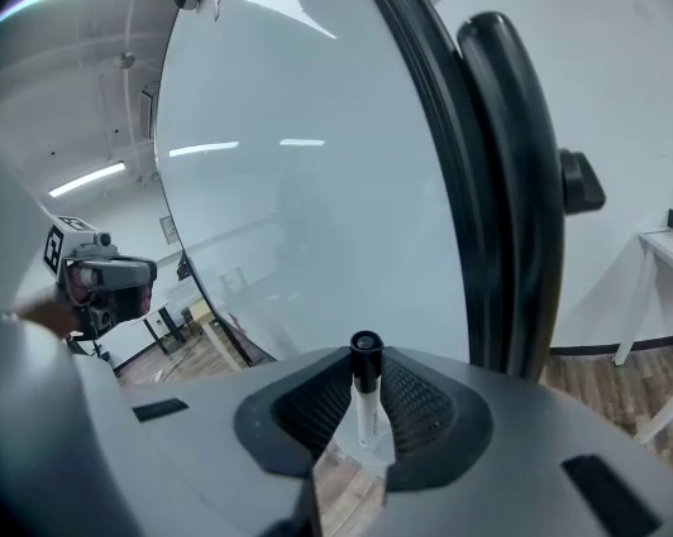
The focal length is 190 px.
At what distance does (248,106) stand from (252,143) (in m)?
0.03

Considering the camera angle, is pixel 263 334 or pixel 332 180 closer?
pixel 332 180

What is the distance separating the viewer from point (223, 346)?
139.2cm

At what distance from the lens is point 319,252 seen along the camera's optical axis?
139mm

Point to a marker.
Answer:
[364,399]

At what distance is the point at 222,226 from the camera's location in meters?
0.27

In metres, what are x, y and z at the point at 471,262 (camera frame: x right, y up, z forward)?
(0.058, 0.002, 0.070)

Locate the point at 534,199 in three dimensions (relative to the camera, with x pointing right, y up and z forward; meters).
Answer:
(0.061, 0.021, 0.038)

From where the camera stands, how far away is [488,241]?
6.0 cm

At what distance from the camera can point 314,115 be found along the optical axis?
8.9cm

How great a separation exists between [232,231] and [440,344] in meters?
0.27

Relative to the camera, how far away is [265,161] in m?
0.14

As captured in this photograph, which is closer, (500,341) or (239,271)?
(500,341)

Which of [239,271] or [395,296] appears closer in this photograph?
[395,296]

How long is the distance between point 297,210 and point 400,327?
4.27 inches

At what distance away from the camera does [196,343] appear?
268.6 centimetres

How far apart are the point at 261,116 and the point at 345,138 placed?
0.276 ft

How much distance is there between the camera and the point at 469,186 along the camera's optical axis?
5.7 cm
